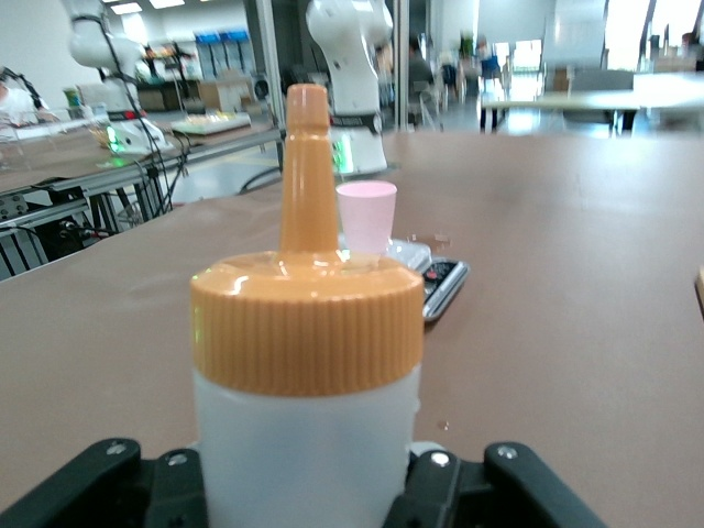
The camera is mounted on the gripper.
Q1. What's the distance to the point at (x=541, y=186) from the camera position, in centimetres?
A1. 92.6 cm

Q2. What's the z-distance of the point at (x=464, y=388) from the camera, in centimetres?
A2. 38.2 cm

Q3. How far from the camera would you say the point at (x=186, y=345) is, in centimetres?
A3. 46.2 cm

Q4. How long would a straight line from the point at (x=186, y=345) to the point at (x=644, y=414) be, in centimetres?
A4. 43.8 cm

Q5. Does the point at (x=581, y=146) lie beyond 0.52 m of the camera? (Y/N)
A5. Y

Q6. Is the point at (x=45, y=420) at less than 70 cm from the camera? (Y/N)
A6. Y

